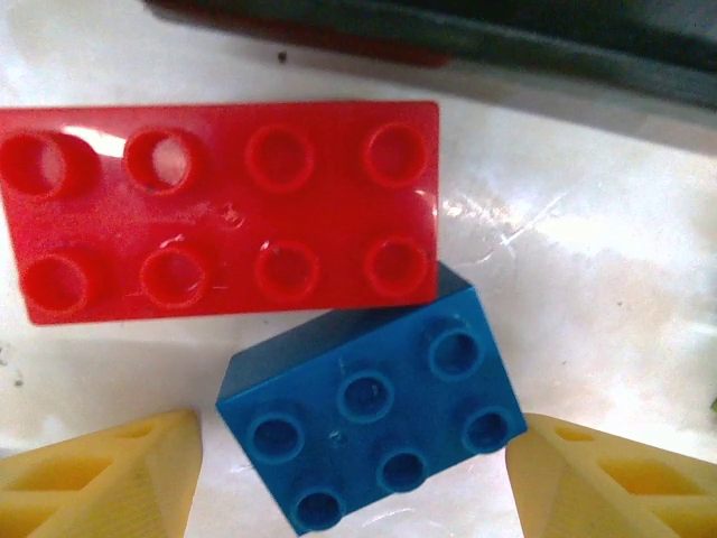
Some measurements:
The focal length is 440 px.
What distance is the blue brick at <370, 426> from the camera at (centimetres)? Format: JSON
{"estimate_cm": 7.7}
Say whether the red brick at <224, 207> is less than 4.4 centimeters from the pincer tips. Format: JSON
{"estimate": false}
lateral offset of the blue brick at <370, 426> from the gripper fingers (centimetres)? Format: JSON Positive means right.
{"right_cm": 0.3}
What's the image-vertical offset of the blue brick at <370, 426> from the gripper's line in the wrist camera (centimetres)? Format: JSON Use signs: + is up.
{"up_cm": 1.4}
